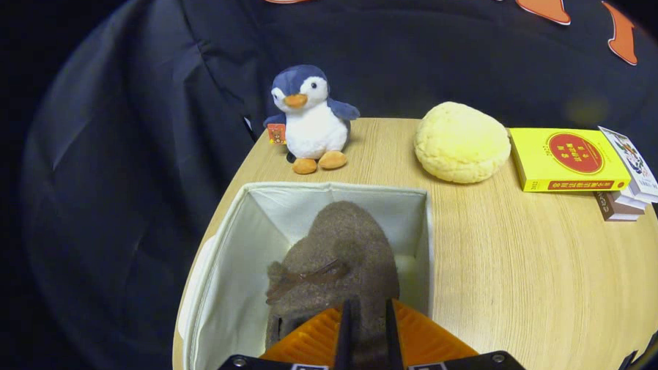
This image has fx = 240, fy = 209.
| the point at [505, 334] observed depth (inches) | 7.8 |
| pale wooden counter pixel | [536, 269] |
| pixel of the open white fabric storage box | [223, 278] |
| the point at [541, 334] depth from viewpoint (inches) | 6.7 |
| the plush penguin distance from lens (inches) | 16.5 |
